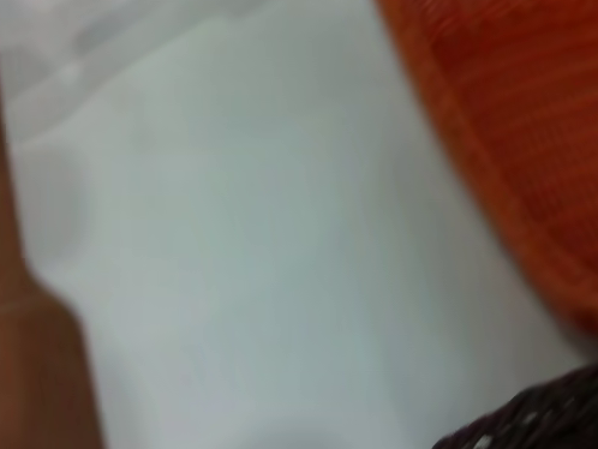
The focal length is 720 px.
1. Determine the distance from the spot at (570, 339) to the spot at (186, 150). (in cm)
25.8 cm
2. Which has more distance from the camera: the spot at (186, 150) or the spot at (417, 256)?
the spot at (186, 150)
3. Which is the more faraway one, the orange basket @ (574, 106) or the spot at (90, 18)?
the spot at (90, 18)
